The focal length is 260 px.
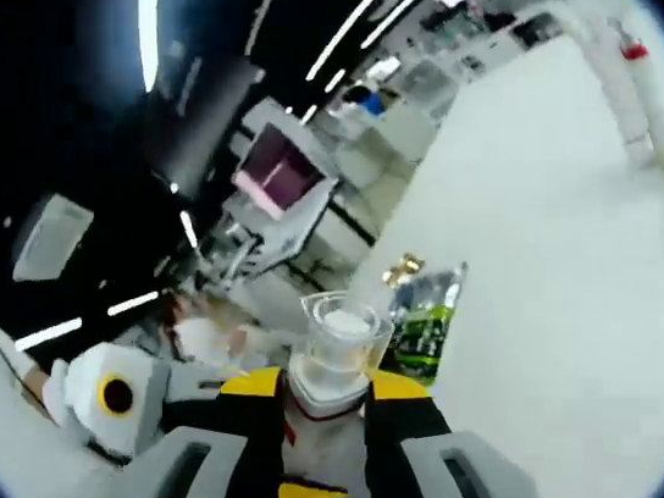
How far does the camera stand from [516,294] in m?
0.207

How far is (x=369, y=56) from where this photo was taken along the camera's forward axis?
3696 mm

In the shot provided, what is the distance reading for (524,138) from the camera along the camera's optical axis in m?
0.336

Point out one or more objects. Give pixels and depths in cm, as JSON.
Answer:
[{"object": "green foil sachet", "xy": [425, 314], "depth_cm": 29.5}]

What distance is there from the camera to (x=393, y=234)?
514 mm

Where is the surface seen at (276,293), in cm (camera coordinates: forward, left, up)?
(167.5, 36.8, -29.6)

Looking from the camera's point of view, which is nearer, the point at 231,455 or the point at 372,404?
the point at 231,455

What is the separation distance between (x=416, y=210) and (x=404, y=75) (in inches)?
63.63

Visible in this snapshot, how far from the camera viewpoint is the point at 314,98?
4166 mm

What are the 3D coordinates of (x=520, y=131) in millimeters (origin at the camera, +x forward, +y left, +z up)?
(356, -359, 224)

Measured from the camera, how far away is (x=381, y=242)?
1.758ft

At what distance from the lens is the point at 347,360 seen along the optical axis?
0.083 metres

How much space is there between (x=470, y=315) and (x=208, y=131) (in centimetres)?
72.1

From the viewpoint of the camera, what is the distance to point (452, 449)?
0.046 m

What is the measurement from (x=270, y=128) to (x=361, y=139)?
10.077 ft

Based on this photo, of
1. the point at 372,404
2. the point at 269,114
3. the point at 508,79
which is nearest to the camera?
the point at 372,404

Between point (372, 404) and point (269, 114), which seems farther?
point (269, 114)

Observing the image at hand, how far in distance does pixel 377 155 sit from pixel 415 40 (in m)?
2.330
